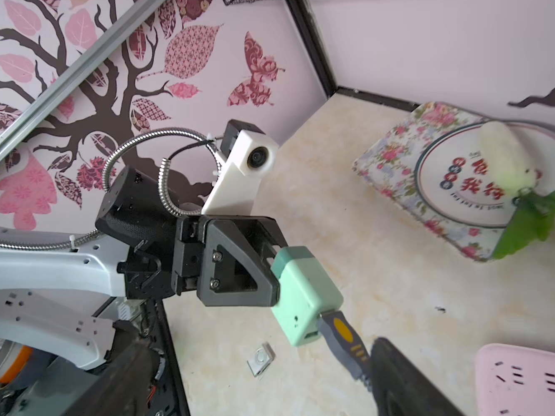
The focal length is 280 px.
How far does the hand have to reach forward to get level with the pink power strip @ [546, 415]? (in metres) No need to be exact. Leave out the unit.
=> 0.09
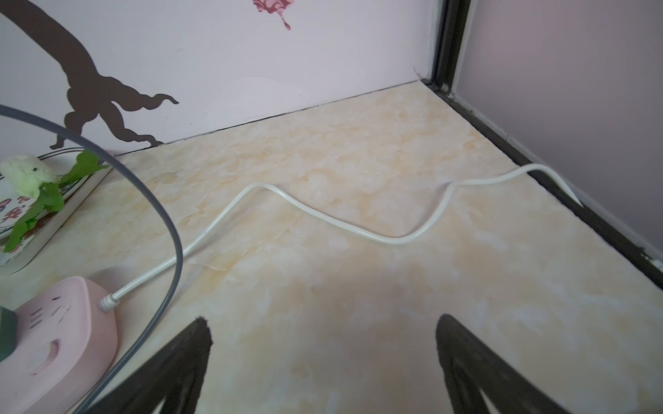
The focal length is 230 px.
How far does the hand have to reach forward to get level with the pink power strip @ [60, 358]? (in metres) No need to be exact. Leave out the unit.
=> 0.03
